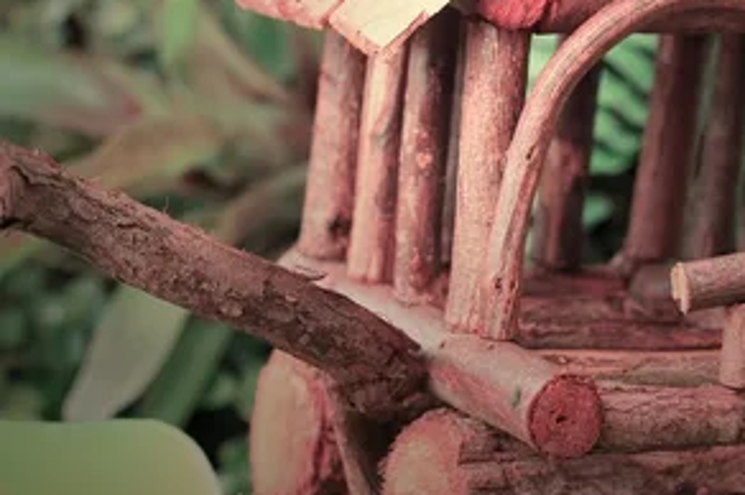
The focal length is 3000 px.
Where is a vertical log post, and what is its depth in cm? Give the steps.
Position in the image: (483, 154)
Edge pixels: (460, 330), (498, 29)
Apparent span = √((498 - 460)² + (330 - 29)²) = 303 px
Real span ≈ 7.7 cm
Depth = focal length · real span / apparent span = 3000 · 7.7 / 303 = 76.2 cm
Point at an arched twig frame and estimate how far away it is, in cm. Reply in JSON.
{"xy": [695, 16], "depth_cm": 79.0}
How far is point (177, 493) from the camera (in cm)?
69.4
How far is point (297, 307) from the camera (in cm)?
73.5
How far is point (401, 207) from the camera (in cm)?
80.4
